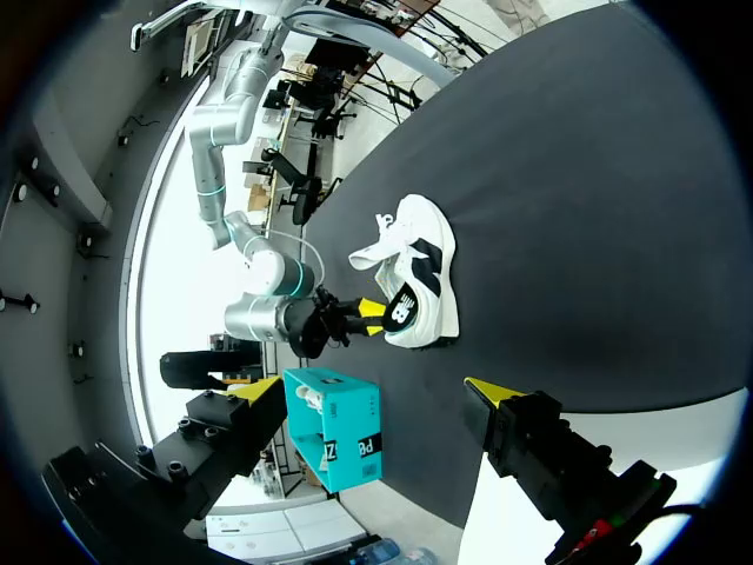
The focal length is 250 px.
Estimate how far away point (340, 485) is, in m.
0.477
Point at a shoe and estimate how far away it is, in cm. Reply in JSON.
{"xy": [414, 250], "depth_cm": 40.7}
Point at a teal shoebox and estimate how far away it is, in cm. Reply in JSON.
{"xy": [338, 440], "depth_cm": 50.3}
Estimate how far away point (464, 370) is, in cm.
38.7
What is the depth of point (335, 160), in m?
3.071
